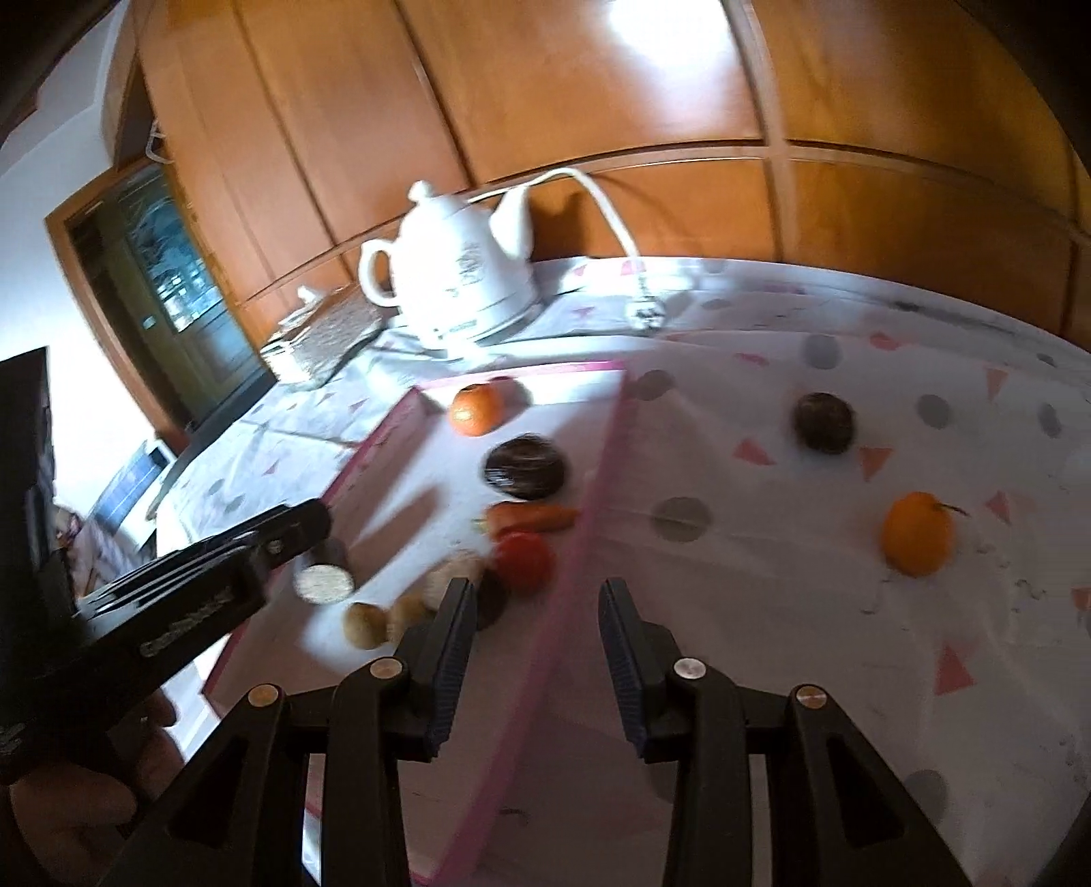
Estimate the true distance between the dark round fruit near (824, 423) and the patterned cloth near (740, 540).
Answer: Around 8.9 centimeters, point to point.
